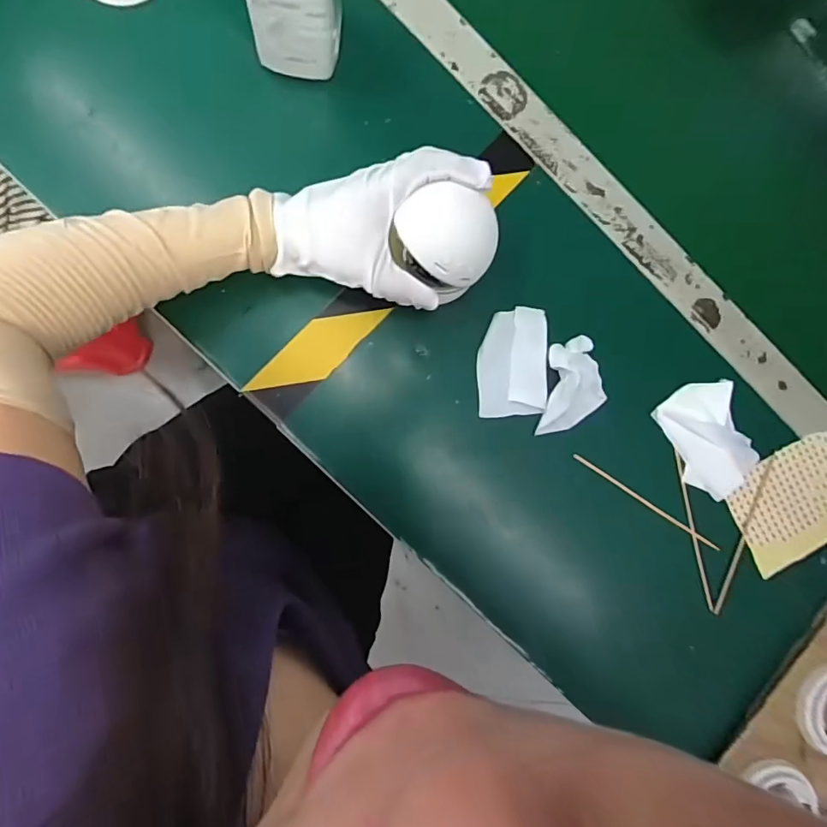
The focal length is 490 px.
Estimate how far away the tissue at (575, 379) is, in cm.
39.1
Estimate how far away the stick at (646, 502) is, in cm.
40.6
